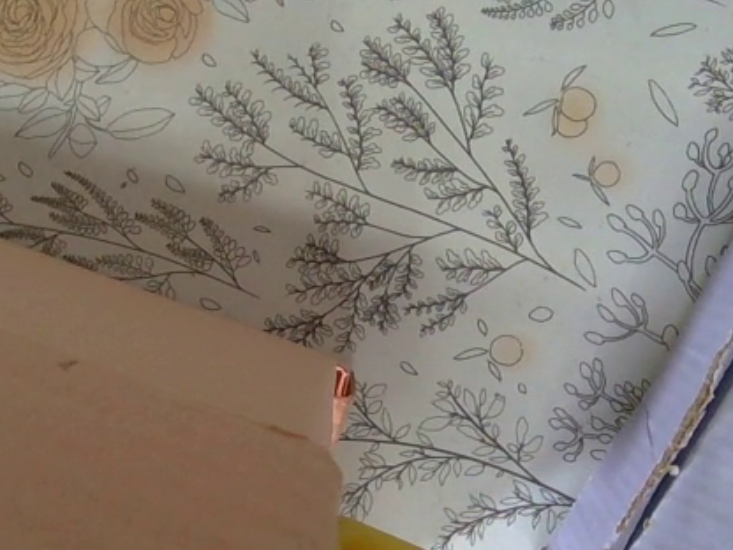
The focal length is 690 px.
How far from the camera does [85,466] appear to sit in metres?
0.061

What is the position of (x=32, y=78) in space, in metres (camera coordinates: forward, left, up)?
(0.199, 0.101, 0.059)

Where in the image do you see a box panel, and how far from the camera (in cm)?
[27,485], 5.6 cm

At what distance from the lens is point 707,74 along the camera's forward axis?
0.190m

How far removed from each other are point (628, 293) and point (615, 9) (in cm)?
7.6

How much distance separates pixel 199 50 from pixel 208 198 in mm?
42

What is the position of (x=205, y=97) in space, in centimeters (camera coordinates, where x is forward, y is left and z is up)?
(19.7, 4.7, 5.1)

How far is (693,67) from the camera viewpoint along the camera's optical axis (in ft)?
0.624

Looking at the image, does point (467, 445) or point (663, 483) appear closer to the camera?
point (663, 483)

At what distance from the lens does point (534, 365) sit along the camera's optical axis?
19.9 centimetres

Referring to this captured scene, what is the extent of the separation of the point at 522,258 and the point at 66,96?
0.142 m

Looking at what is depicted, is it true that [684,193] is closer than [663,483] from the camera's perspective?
No

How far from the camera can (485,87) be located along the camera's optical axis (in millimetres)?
193

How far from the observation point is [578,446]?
20.1 centimetres

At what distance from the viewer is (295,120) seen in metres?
0.196

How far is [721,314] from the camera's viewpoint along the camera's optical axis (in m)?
0.170

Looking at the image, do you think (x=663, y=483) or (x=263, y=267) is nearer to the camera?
(x=663, y=483)

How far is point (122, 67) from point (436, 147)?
9.4 centimetres
